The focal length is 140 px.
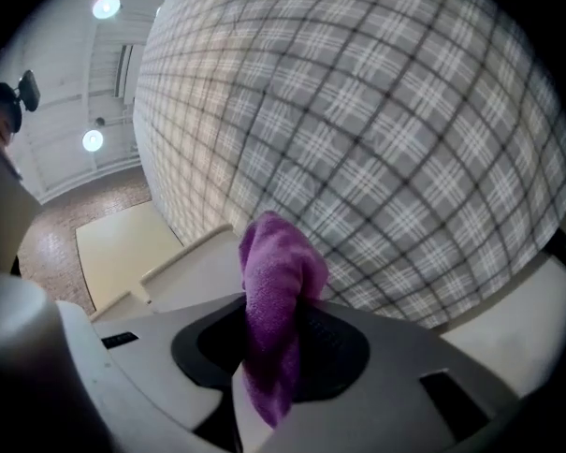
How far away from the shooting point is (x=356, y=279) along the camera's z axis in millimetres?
242

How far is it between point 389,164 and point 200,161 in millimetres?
403

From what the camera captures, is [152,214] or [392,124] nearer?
[392,124]

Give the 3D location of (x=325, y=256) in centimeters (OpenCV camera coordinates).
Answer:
(7.9, 5.7, 25.6)

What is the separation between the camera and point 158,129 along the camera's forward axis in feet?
1.244

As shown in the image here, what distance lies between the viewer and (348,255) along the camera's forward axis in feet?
0.758

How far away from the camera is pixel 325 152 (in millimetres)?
183

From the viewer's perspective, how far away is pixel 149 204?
3.651ft

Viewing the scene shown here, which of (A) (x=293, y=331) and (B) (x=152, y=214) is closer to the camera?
(A) (x=293, y=331)

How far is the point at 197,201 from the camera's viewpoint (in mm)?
406

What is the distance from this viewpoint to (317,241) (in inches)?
9.85

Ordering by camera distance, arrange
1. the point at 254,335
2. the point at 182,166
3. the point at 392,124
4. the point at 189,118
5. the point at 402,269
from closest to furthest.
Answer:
the point at 254,335, the point at 392,124, the point at 402,269, the point at 189,118, the point at 182,166

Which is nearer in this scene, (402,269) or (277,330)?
(277,330)

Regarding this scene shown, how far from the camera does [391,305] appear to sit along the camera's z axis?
222 mm

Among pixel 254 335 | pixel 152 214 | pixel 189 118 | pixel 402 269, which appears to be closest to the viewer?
pixel 254 335

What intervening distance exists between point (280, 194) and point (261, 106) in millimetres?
157

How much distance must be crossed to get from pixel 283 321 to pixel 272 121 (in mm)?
259

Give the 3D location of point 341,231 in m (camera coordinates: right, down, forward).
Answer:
(0.096, 0.008, 0.221)

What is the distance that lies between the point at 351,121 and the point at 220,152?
26.1 centimetres

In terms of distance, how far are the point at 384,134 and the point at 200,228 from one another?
59.4 centimetres

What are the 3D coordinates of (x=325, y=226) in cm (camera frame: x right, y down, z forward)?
(7.0, -0.1, 23.1)

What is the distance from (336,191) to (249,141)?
0.178 meters

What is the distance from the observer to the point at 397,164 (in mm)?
145
